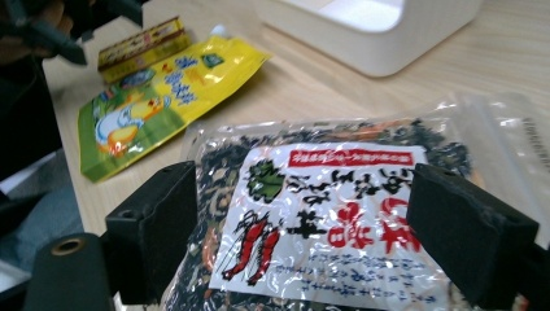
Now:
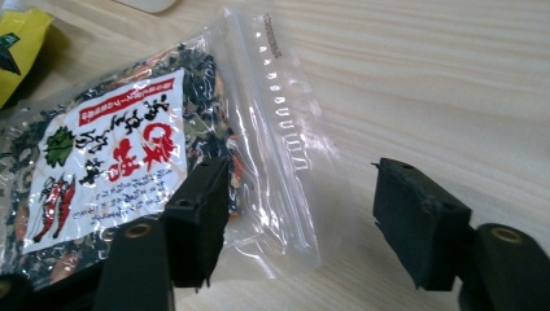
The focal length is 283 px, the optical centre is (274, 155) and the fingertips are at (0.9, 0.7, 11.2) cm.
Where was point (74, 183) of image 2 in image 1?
[280, 228]
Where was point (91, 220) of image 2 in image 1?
[302, 284]
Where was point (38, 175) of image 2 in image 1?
[236, 203]
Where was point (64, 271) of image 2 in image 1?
out of view
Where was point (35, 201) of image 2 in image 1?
[230, 231]
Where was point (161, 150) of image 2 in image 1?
[408, 235]
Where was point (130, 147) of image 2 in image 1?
[361, 214]
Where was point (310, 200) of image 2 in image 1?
out of view
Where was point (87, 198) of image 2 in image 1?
[297, 254]
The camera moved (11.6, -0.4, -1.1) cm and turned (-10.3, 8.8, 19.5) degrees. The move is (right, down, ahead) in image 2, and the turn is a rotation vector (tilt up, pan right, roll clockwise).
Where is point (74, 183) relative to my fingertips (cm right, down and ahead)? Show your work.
Same point in image 1: (280, 228)
Lens distortion: small
Without the rotation = (280, 228) rotated by (10.3, -8.8, -19.5) degrees = (253, 178)
Parallax in x = 253 - 74 = 179 px
Pixels from centre = 253 - 274 = -21 px
Depth = (focal length × move right - pixels from centre × move ahead) / parallax = (283 × 11.6 - (-21) × (-1.1)) / 179 = (3282.8 - 23.1) / 179 = 3259.7 / 179 = 18.2 cm
Right of the camera = (x - centre x) × depth / focal length = (74 - 274) × 18.2 / 283 = -12.9 cm
Down from the camera = (y - centre y) × depth / focal length = (183 - 155) × 18.2 / 283 = 1.8 cm
Offset = (right, down, depth) - fingertips = (-12.9, 1.8, 18.2) - (0.9, 0.7, 11.2) = (-13.8, 1.1, 7.0) cm
Between the fingers? no
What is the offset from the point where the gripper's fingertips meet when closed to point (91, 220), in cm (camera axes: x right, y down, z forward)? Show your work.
Same point in image 1: (302, 284)
Lens distortion: small
Without the rotation = (302, 284) rotated by (10.3, -8.8, -19.5) degrees = (289, 218)
Parallax in x = 289 - 91 = 198 px
Pixels from centre = 289 - 274 = 15 px
Depth = (focal length × move right - pixels from centre × move ahead) / parallax = (283 × 11.6 - 15 × (-1.1)) / 198 = (3282.8 - (-16.5)) / 198 = 3299.3 / 198 = 16.7 cm
Right of the camera = (x - centre x) × depth / focal length = (91 - 274) × 16.7 / 283 = -10.8 cm
Down from the camera = (y - centre y) × depth / focal length = (220 - 155) × 16.7 / 283 = 3.8 cm
Offset = (right, down, depth) - fingertips = (-10.8, 3.8, 16.7) - (0.9, 0.7, 11.2) = (-11.7, 3.1, 5.5) cm
Between the fingers? no
